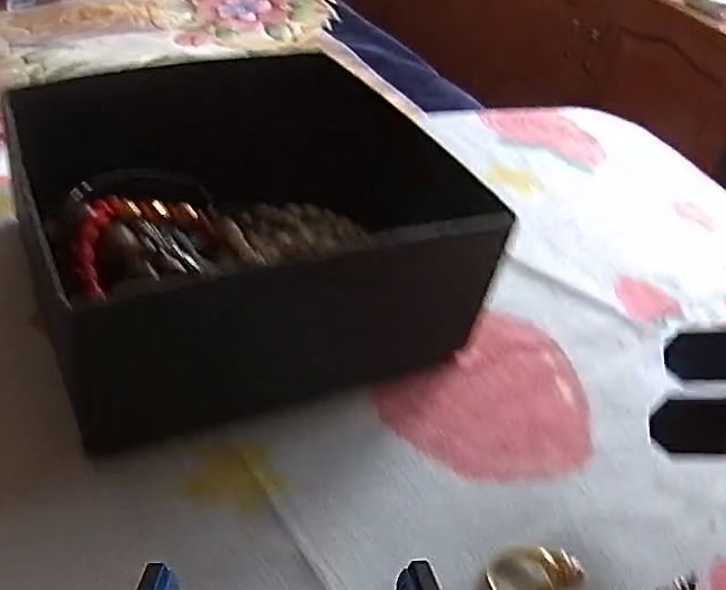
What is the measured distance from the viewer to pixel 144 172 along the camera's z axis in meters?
0.255

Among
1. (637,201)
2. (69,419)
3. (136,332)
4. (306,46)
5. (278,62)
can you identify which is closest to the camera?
(136,332)

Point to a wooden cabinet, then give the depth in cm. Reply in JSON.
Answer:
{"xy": [573, 17], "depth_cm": 141.2}

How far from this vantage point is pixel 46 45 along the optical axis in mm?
1055

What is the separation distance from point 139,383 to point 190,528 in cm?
3.9

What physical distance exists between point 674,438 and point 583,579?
0.150ft

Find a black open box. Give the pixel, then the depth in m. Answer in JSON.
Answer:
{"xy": [257, 309], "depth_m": 0.163}

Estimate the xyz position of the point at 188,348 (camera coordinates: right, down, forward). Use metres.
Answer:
(-0.041, 0.012, 0.160)

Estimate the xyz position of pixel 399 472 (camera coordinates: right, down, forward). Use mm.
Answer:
(11, 49, 188)

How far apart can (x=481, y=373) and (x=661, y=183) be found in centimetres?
22.7

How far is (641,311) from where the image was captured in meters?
0.273

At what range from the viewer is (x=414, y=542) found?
0.172 meters

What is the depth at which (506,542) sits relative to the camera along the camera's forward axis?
0.177m

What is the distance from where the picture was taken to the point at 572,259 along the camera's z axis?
0.292m

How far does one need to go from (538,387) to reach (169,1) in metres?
1.252

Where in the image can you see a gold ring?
(528,578)

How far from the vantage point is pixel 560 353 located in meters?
0.242

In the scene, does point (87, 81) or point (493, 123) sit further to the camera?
point (493, 123)

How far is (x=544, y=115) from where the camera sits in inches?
16.35

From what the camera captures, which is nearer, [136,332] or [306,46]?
[136,332]
